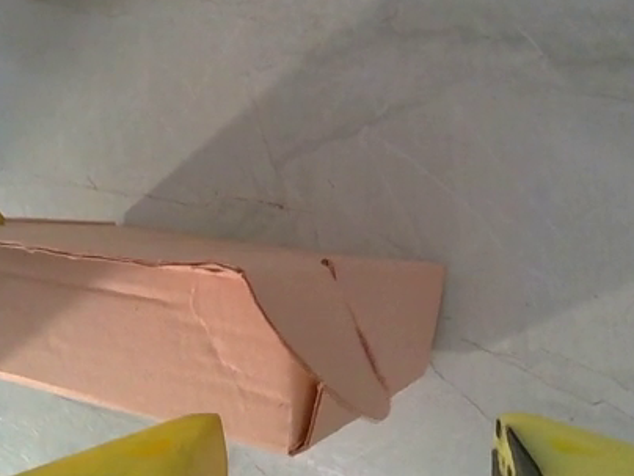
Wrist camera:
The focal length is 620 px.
- camera-to-point [628, 216] distance: 0.202 metres.
- true distance point [502, 51] to point [253, 222]: 0.119 metres.
- point [353, 84] depth from viewpoint: 0.240 metres.
- point [526, 432] vs point [595, 310] farther: Point [595, 310].
- point [253, 222] camera distance: 0.258 metres.
- sensor-to-point [502, 51] distance: 0.218 metres.
